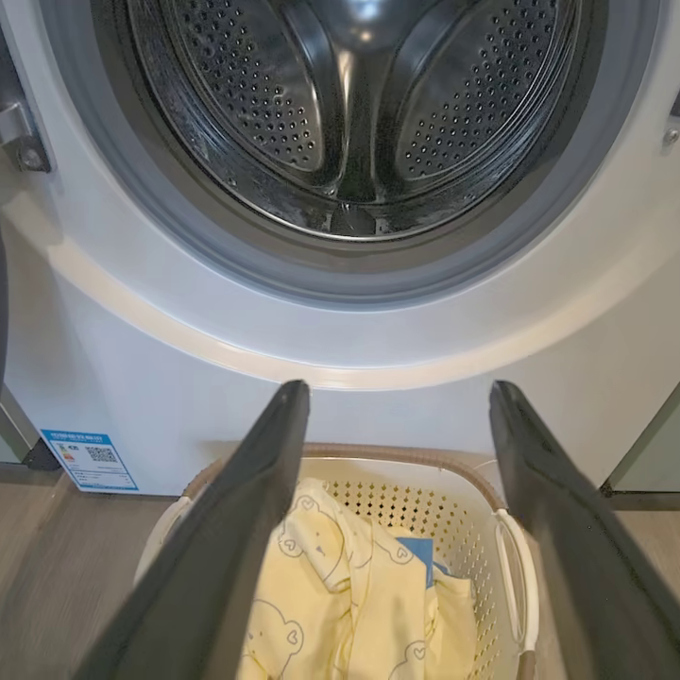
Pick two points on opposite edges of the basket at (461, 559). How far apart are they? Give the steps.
True size ≈ 21.5 cm
Edges: (365, 447), (534, 644)
Apparent size = √((534 − 365)² + (644 − 447)²) = 260 px
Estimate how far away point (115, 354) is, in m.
0.38
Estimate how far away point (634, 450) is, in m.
0.49
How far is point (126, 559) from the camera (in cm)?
49.7
